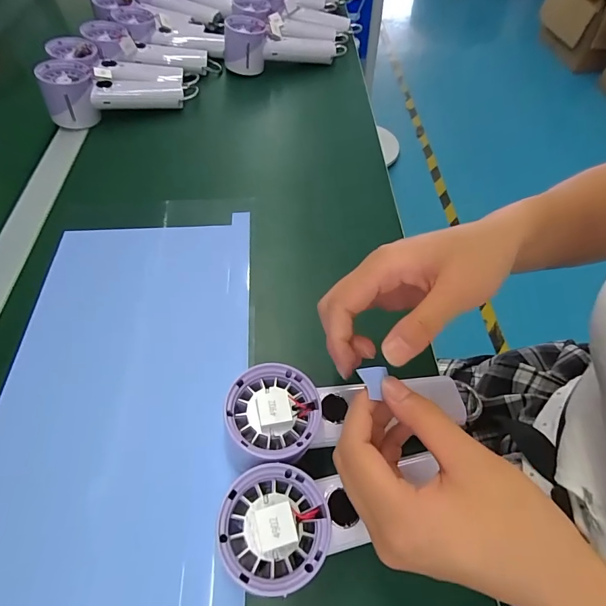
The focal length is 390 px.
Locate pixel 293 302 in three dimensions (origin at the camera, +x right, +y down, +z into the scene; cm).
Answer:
(-1.5, -0.1, 58.1)

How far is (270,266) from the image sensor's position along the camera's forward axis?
1.893ft

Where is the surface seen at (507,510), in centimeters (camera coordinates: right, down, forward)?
(9.2, 9.3, 17.3)

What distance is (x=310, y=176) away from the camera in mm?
574

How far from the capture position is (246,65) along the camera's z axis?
23.52 inches

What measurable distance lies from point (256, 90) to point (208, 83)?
7.4cm

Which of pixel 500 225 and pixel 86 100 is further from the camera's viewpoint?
pixel 86 100

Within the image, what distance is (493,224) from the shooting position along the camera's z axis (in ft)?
0.81

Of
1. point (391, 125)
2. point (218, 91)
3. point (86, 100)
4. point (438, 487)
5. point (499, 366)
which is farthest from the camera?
point (391, 125)

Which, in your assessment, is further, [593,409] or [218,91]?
[218,91]

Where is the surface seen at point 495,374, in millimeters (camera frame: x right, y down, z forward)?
(213, 80, 427)

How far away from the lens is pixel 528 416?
14.60 inches

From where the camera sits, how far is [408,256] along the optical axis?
21.9 cm

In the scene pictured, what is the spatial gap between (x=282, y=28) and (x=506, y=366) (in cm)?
60.9

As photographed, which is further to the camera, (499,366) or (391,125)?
(391,125)

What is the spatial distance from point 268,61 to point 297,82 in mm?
54

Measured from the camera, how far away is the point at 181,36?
0.61 meters

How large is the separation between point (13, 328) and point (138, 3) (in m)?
0.62

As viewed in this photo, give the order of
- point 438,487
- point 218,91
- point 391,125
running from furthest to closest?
point 391,125 → point 218,91 → point 438,487

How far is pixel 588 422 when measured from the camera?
27.2 cm

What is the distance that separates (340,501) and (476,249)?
0.565 feet

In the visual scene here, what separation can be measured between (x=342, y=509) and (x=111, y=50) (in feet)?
2.12

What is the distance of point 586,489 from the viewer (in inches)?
10.26
